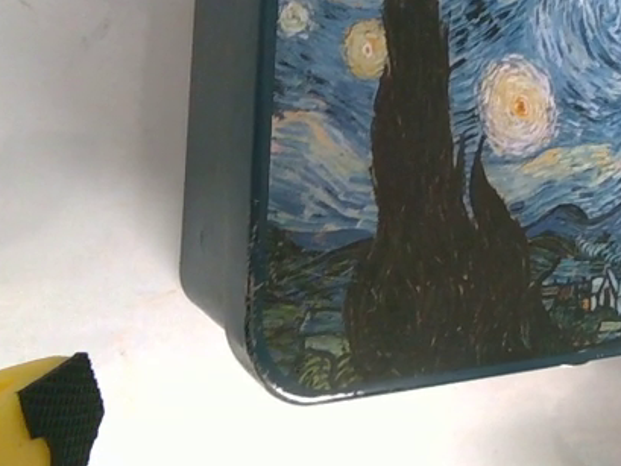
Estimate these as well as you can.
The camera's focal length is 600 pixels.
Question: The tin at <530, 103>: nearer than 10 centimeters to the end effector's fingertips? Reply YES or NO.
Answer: YES

